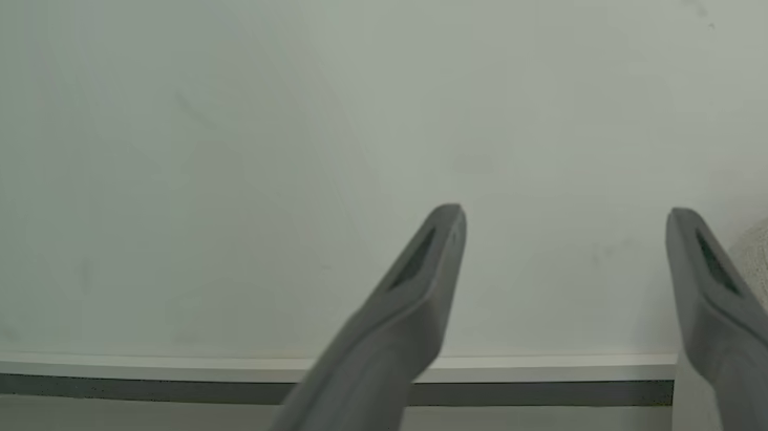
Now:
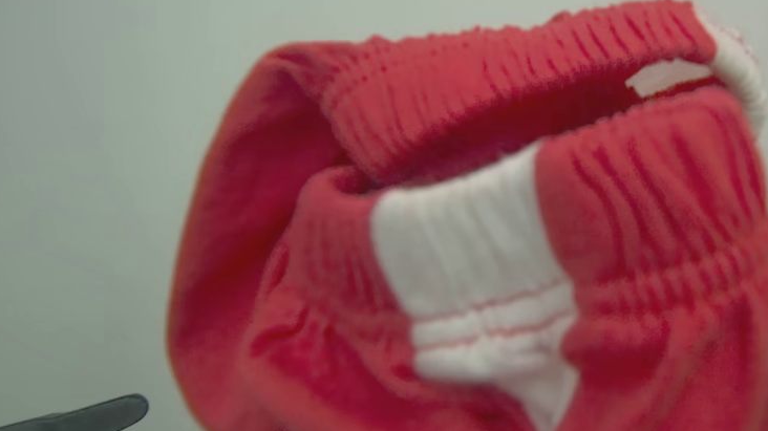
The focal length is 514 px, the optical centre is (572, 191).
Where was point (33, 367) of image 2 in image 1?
[68, 121]
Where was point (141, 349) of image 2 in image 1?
[194, 109]
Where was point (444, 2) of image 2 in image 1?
out of view
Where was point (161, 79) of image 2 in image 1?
out of view
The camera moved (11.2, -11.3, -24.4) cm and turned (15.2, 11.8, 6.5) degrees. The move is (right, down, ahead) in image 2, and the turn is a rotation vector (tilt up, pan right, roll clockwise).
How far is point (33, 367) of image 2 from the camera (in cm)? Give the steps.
Match in image 1: (68, 121)
Lens distortion: too large to triangulate
Depth ≈ 57.9 cm
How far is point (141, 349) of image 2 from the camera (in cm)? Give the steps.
Match in image 1: (194, 109)
Lens distortion: too large to triangulate
Depth ≈ 59.9 cm
